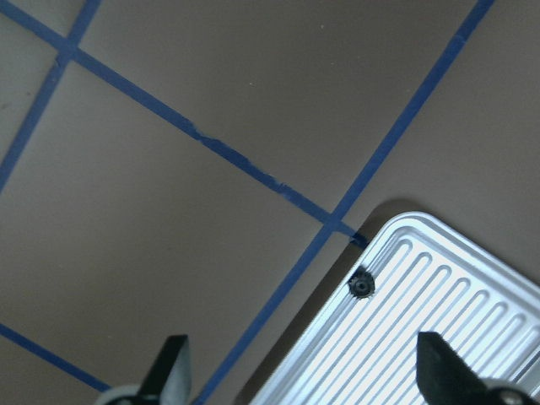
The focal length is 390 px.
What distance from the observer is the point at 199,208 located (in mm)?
315

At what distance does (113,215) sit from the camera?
0.317 m

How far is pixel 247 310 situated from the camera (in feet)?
1.093

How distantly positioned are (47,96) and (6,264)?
0.146 m

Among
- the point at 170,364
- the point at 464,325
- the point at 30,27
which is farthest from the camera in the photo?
the point at 464,325

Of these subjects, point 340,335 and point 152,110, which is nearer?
point 152,110

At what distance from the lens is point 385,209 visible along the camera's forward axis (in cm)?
31.2

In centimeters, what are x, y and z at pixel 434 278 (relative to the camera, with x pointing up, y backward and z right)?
(-6.2, -32.1, 13.3)

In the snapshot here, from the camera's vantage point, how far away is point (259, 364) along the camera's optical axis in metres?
0.344

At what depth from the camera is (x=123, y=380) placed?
350 millimetres

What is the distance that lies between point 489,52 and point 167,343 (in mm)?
292

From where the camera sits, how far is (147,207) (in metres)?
0.315

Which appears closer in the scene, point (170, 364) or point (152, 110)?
point (170, 364)

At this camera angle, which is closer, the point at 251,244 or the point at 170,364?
the point at 170,364

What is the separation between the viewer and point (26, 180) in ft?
1.025

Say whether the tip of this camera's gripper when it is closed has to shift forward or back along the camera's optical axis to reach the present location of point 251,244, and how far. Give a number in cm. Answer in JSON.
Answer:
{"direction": "forward", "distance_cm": 16.0}

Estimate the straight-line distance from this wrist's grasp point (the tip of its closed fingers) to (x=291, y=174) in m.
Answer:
0.167

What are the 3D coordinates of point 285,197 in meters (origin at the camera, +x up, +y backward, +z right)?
(0.004, -0.311, 0.011)

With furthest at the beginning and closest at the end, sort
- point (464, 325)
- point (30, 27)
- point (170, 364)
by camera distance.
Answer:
1. point (464, 325)
2. point (30, 27)
3. point (170, 364)

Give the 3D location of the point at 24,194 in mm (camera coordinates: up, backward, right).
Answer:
(6, -315, -200)

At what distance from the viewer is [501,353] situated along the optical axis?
0.335m

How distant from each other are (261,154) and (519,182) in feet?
0.663

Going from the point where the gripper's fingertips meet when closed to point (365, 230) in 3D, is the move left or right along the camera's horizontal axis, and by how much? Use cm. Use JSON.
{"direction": "right", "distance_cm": 6.4}

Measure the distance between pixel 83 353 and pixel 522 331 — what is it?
14.94 inches

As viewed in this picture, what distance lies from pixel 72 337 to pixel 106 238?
98mm

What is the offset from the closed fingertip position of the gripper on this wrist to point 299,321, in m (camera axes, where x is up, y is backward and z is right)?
(-0.044, -0.174, 0.012)

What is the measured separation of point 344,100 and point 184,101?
0.396 feet
